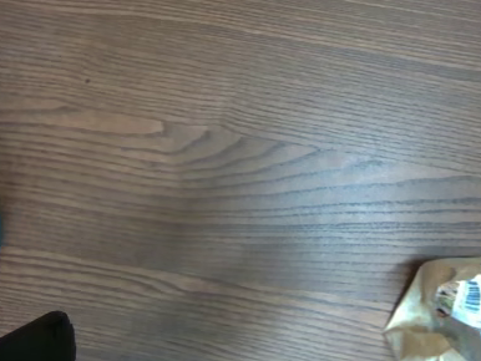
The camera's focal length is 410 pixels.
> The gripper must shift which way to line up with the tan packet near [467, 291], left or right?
Right.
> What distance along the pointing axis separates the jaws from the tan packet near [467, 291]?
About 0.169 meters.
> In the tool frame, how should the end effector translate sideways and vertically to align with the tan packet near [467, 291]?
0.139 meters to the right, 0.127 meters down.
